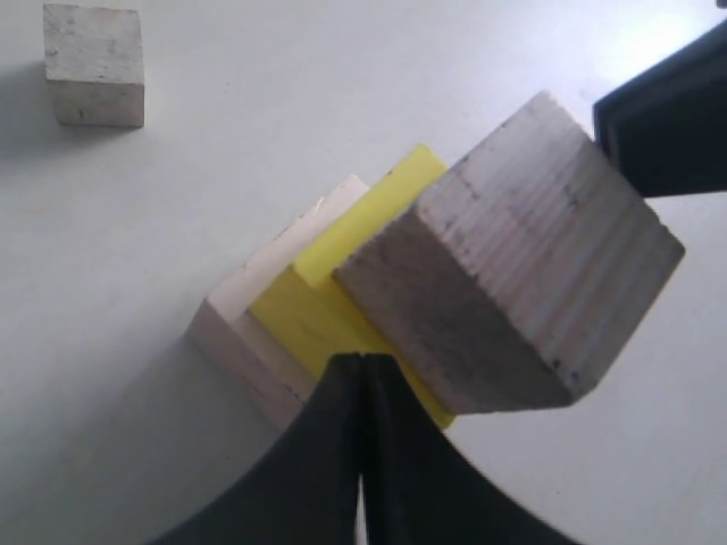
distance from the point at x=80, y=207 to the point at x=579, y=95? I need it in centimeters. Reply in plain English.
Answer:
The actual distance between the point at x=80, y=207 and the point at x=579, y=95 is close to 33.6 centimeters.
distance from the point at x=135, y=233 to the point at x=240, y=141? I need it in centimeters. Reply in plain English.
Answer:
The actual distance between the point at x=135, y=233 and the point at x=240, y=141 is close to 7.4 centimeters.
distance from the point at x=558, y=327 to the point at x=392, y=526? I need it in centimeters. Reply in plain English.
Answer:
The actual distance between the point at x=558, y=327 and the point at x=392, y=526 is close to 5.9 centimeters.
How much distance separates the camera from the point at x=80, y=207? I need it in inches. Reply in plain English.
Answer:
The range from the camera to the point at x=80, y=207 is 10.3 inches.
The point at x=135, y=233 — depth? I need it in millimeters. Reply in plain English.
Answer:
The depth of the point at x=135, y=233 is 267 millimeters.
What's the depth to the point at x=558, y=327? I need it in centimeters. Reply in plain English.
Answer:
The camera is separated from the point at x=558, y=327 by 10.7 centimeters.
